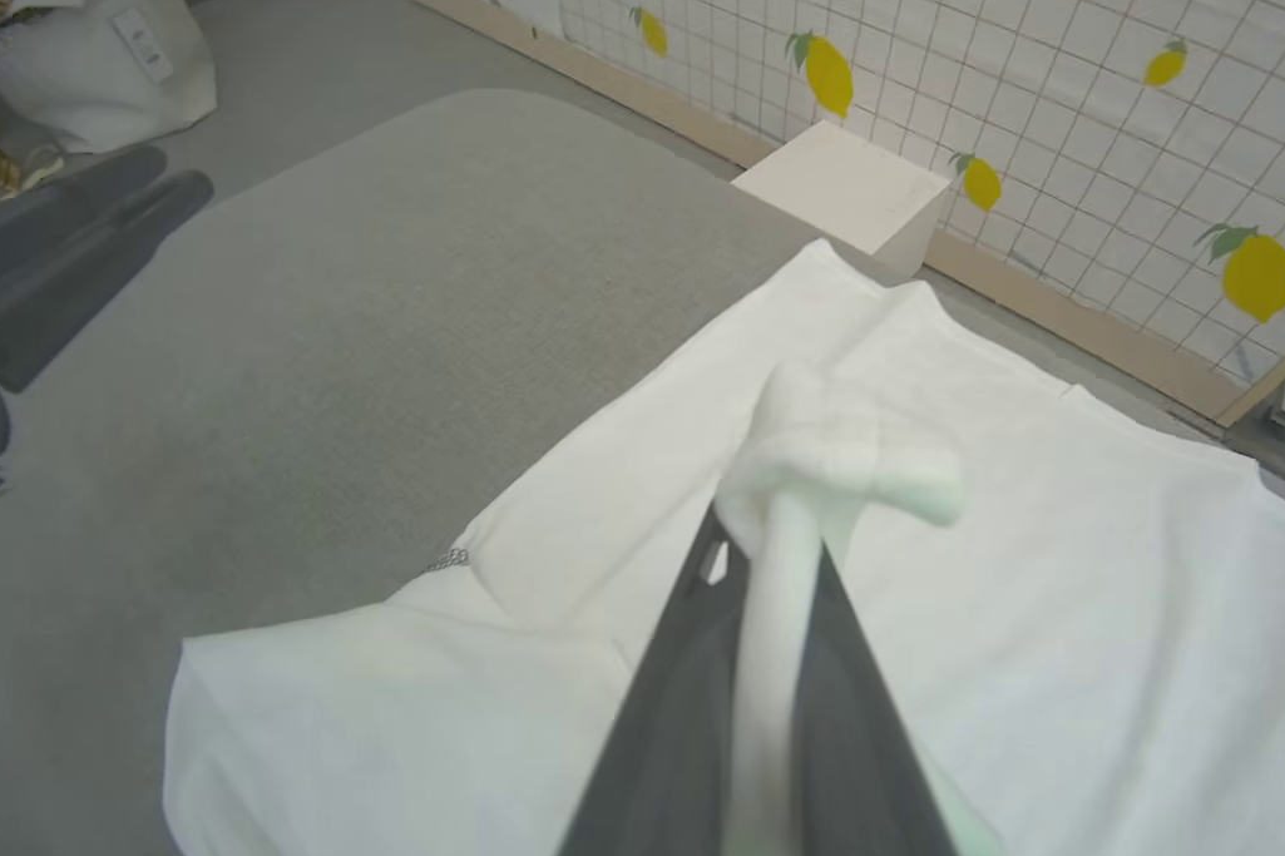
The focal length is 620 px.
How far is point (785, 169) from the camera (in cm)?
84.7
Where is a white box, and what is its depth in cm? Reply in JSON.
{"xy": [831, 177], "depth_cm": 84.1}
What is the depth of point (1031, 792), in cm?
23.2
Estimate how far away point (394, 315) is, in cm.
36.1
